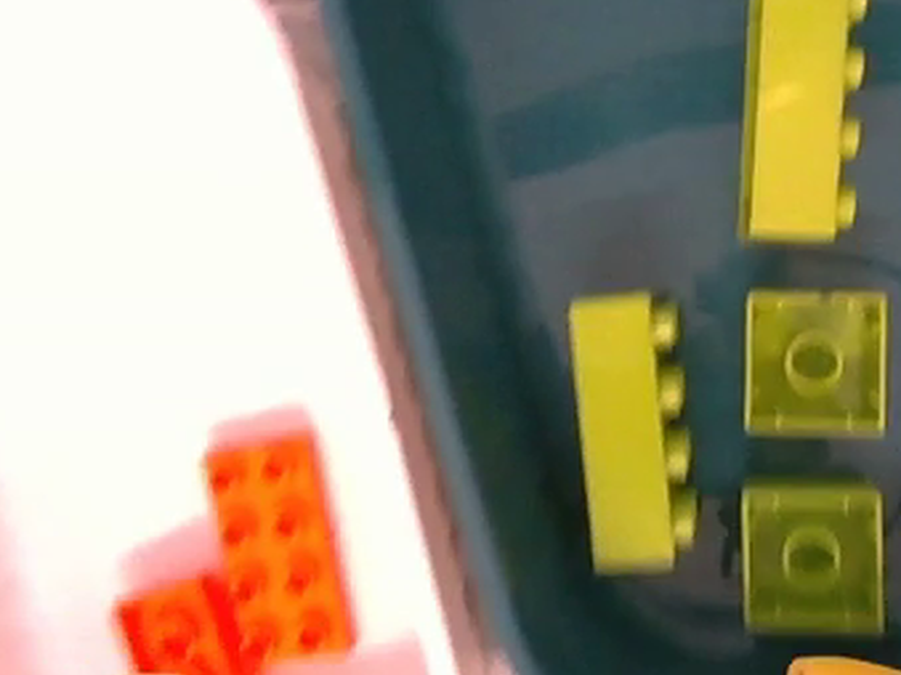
To move the orange brick located at <269, 484> off the picture by the shortest route, should it be slid left or right?
left
To remove the orange brick located at <269, 484> from the shot by discarding one half, right or left, which half goes?
left
